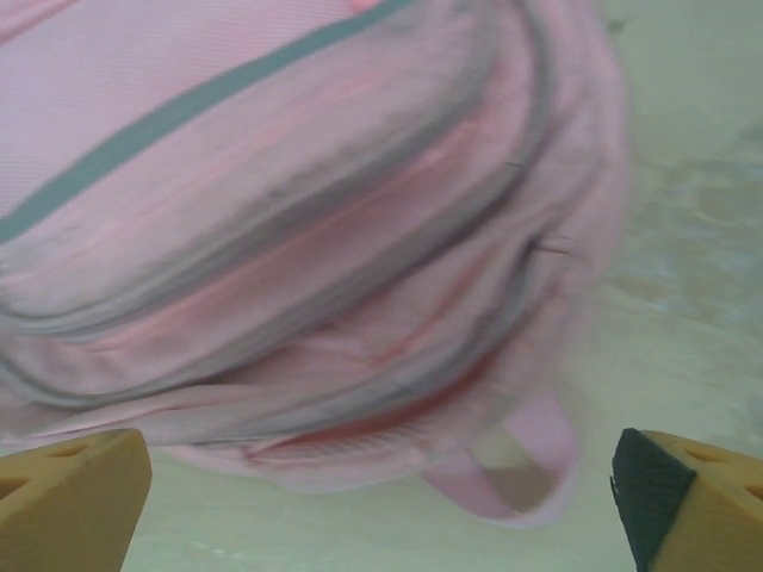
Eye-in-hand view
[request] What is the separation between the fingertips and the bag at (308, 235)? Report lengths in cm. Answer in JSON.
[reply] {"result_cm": 10.1}
